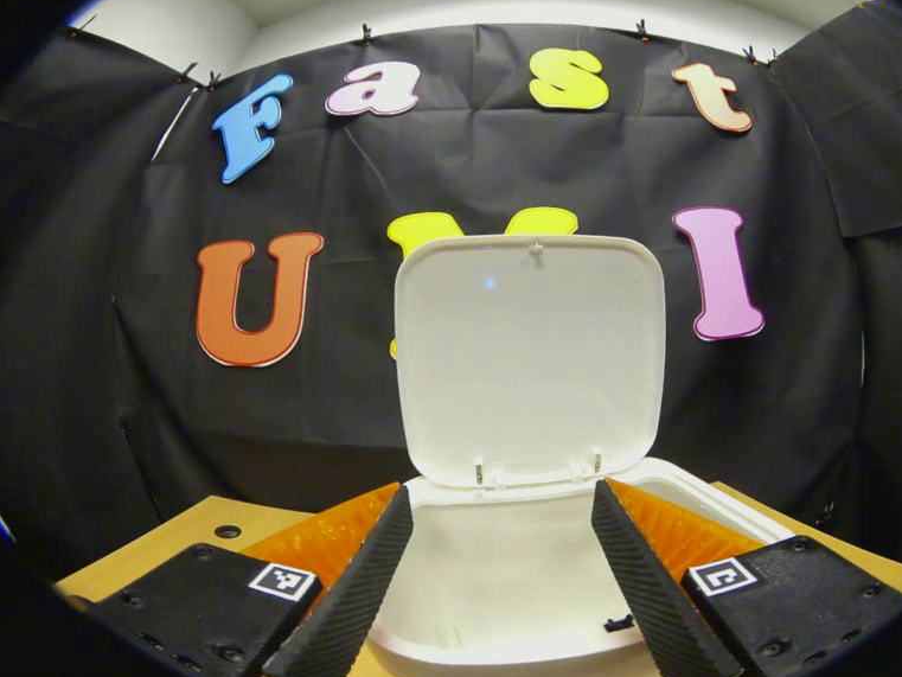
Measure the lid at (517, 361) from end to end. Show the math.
Real span: about 18.1 cm
Edges: (397, 361), (664, 361)
Span in the image = 664 - 397 = 267 px
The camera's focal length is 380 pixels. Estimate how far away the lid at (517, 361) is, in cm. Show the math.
Distance from the camera = focal length * real span / span in the image = 380 * 18.1 / 267 = 25.8 cm
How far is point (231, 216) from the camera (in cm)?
60.1
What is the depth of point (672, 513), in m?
0.107
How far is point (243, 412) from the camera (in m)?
0.567
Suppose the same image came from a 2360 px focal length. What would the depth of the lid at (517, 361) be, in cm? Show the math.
Distance from the camera = focal length * real span / span in the image = 2360 * 18.1 / 267 = 160.0 cm
